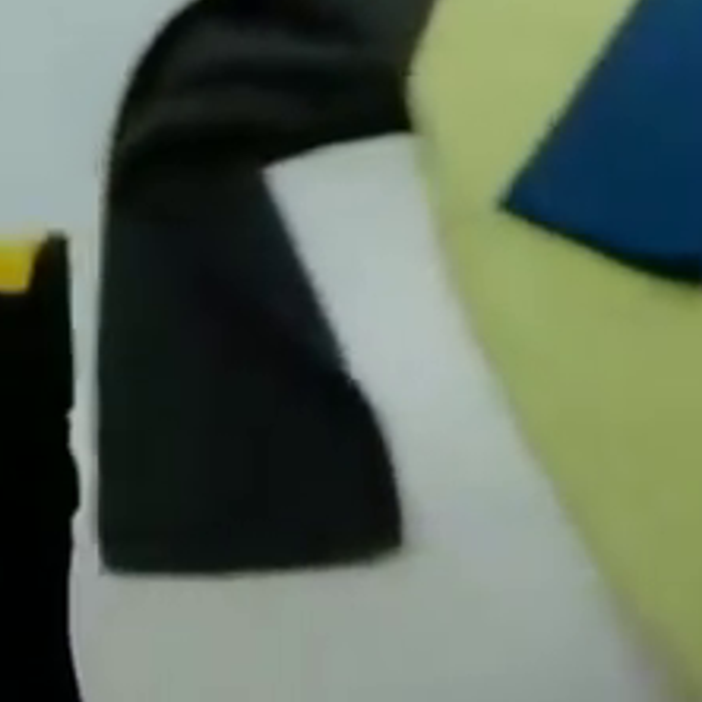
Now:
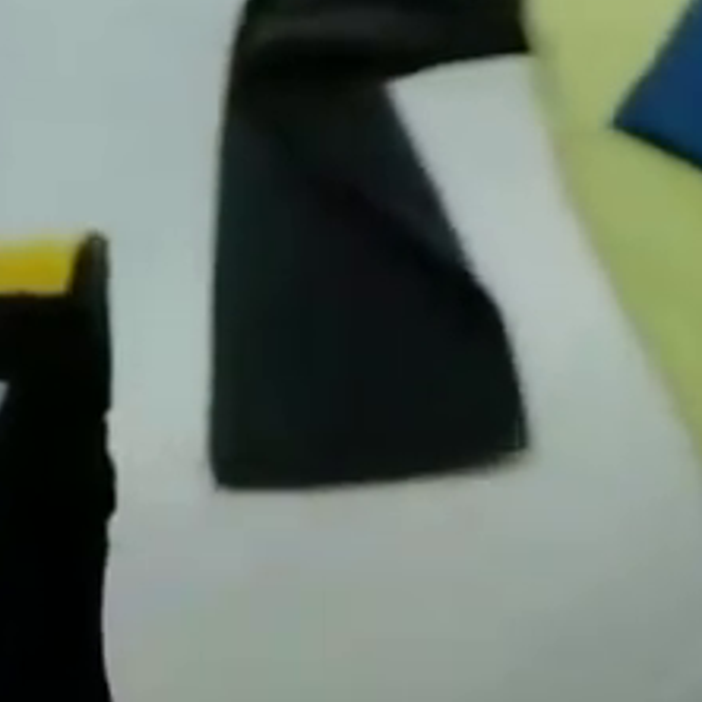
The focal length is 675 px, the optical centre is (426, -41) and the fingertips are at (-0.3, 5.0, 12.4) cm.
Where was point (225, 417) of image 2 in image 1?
[109, 500]
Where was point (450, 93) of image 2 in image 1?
[330, 177]
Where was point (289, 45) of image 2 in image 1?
[167, 130]
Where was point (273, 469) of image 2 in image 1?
[156, 554]
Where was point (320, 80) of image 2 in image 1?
[200, 164]
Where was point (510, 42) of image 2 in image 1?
[395, 120]
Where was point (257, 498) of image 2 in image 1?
[142, 580]
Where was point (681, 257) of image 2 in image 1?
[570, 347]
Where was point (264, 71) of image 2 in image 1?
[143, 157]
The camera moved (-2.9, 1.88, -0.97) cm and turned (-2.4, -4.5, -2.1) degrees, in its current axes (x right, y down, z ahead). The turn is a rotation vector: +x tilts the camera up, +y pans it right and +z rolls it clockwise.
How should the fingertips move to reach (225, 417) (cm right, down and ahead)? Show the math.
In image 1: (109, 500)
Lens distortion: too large to triangulate
Estimated depth ≈ 15.2 cm
Right of the camera ≈ -5.7 cm
Down from the camera ≈ 13.0 cm
Offset = (right, down, depth) - fingertips = (-5.7, 13.0, 15.2) - (-0.3, 5.0, 12.4) = (-5.4, 8.0, 2.8) cm
Between the fingers? no
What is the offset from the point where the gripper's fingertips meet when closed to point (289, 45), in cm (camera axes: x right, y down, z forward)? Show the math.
In image 1: (167, 130)
Lens distortion: too large to triangulate
Estimated depth ≈ 25.3 cm
Right of the camera = (x - centre x) · depth / focal length = (289 - 426) · 25.3 / 675 = -5.1 cm
Down from the camera = (y - centre y) · depth / focal length = (45 - (-41)) · 25.3 / 675 = 3.2 cm
Offset = (right, down, depth) - fingertips = (-5.1, 3.2, 25.3) - (-0.3, 5.0, 12.4) = (-4.8, -1.8, 12.9) cm
Between the fingers? no
